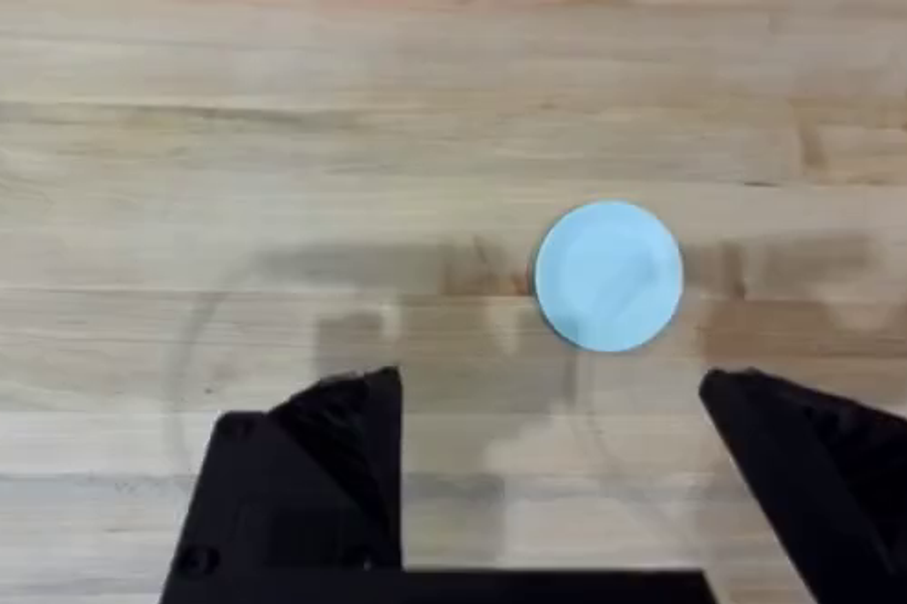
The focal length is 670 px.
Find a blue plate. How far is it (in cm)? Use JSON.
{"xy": [609, 266], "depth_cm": 51.1}
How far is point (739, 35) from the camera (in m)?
0.517
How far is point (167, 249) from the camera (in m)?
0.499
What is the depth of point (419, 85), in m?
0.506
